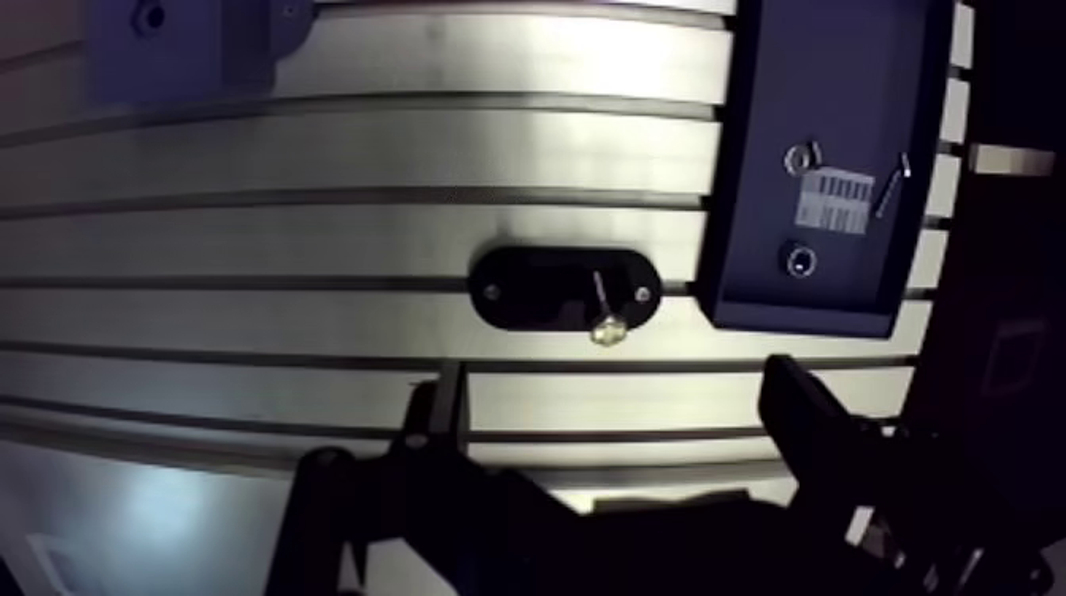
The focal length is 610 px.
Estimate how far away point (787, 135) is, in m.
0.297
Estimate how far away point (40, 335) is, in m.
0.340
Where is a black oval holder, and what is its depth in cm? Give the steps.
Position in the image: (530, 284)
Opposite edges: (468, 287), (661, 291)
Size in the image = √((661 - 468)² + (291 - 287)²) = 193 px
Real size ≈ 10.5 cm
Distance from the camera = focal length × real size / size in the image = 610 × 10.5 / 193 = 33.2 cm
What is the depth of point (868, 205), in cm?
31.0
